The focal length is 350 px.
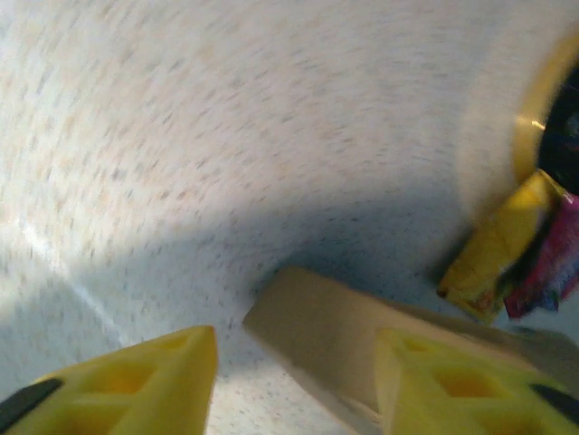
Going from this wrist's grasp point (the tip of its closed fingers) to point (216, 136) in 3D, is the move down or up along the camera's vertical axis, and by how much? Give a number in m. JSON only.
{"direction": "up", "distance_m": 0.079}

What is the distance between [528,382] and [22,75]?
20.7 cm

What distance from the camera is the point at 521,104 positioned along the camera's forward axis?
0.273 m

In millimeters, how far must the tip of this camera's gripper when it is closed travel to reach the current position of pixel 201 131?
137

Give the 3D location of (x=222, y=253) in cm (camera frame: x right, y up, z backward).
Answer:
(-4.3, -2.3, -22.7)

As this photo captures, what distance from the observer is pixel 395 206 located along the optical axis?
0.879 feet

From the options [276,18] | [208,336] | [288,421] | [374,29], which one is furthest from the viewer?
[288,421]

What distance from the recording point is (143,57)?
0.553 ft

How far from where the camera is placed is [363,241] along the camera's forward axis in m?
0.270

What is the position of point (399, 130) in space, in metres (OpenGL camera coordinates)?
(0.076, 0.060, -0.242)

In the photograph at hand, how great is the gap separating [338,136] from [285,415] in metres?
0.252

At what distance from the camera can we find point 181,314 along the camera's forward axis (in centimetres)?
23.3

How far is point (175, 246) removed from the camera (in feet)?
0.700

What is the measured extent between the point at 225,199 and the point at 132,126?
0.065m

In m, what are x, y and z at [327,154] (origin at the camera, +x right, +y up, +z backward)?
(0.025, 0.040, -0.228)

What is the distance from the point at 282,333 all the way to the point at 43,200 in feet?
0.474

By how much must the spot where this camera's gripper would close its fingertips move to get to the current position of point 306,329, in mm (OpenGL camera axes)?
(8, -28, -101)

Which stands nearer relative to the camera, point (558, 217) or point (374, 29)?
point (374, 29)

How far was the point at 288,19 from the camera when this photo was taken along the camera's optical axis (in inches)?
7.35

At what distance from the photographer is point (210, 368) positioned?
8.9cm

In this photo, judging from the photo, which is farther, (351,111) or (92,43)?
(351,111)

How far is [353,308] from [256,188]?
92 mm

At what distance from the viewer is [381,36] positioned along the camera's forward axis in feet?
0.690

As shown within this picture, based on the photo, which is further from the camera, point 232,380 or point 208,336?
point 232,380

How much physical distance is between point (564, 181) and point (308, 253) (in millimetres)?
228

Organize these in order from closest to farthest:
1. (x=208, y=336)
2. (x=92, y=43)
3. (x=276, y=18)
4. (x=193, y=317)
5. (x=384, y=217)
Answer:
1. (x=208, y=336)
2. (x=92, y=43)
3. (x=276, y=18)
4. (x=193, y=317)
5. (x=384, y=217)

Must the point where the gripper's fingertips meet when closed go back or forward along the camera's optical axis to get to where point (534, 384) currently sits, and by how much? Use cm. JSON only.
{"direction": "back", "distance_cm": 3.0}
